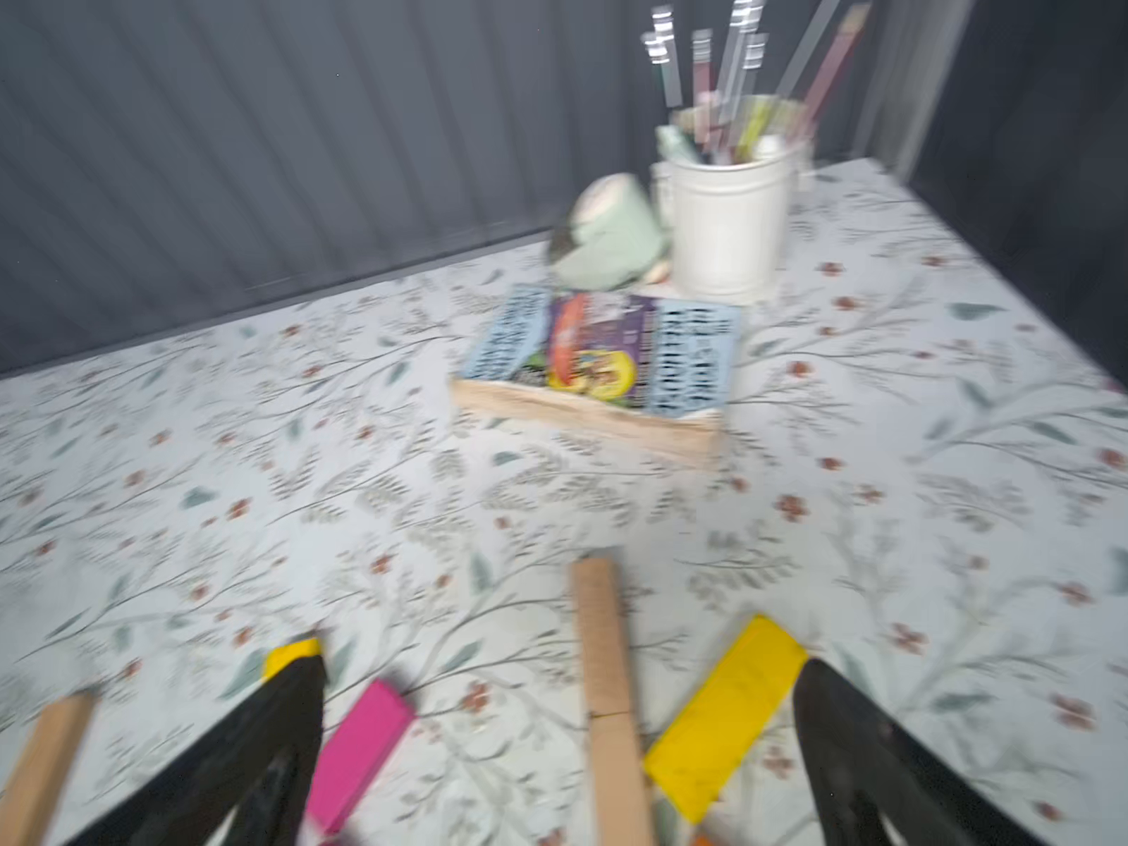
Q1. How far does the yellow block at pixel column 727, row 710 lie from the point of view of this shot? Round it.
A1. 22 centimeters

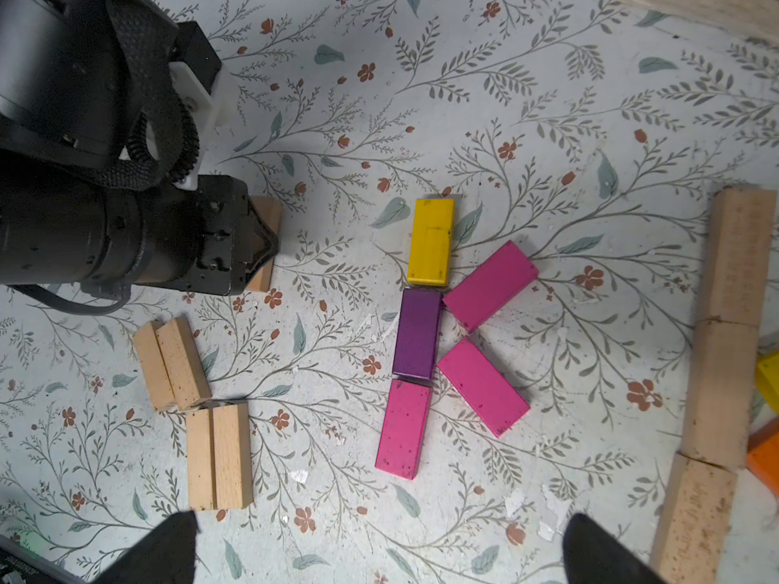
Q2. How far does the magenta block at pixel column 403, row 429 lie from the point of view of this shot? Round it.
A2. 26 centimeters

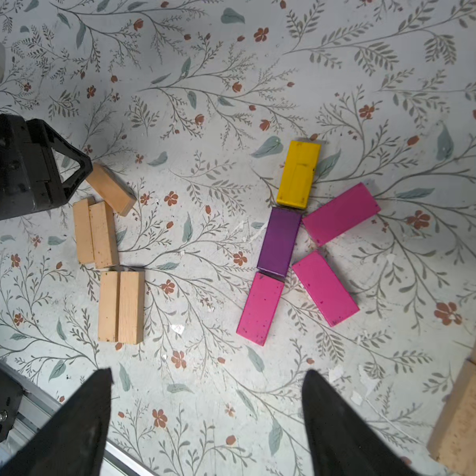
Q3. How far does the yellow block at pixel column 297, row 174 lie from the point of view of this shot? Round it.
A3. 26 centimeters

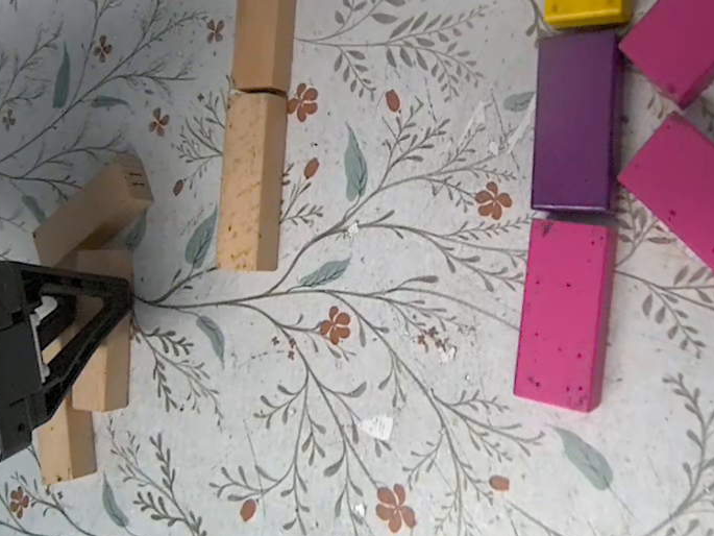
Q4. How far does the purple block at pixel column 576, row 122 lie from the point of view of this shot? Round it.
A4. 25 centimeters

